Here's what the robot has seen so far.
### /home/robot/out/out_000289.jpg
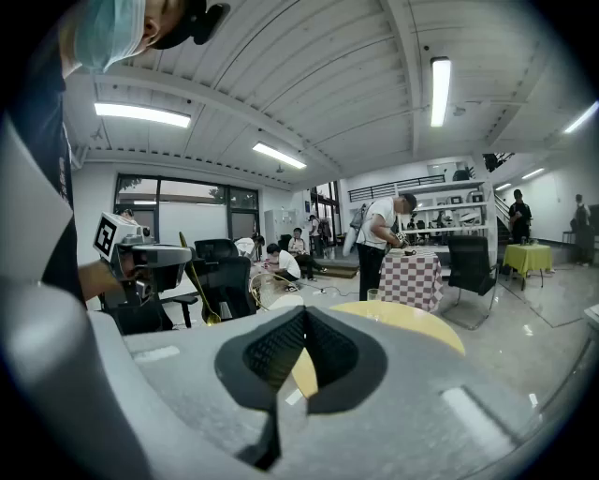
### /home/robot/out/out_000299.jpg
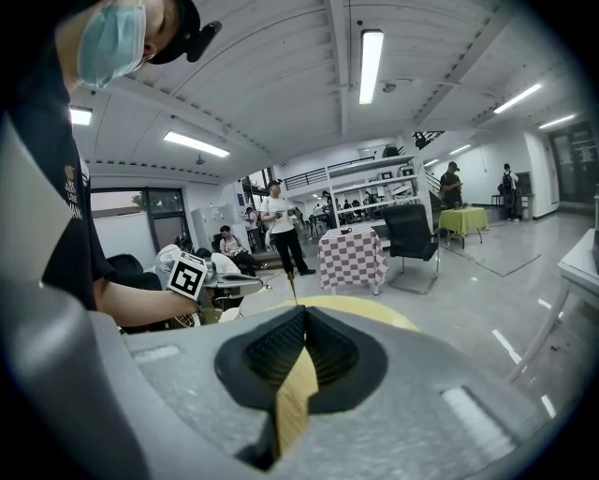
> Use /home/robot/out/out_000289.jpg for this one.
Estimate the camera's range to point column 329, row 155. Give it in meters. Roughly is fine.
About 3.1 m
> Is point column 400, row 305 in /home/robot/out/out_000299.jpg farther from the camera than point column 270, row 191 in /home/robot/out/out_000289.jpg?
No
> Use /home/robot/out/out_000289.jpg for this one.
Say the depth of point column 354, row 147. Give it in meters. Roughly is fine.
About 2.8 m
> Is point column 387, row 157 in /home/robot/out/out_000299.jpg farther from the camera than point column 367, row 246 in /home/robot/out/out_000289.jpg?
Yes
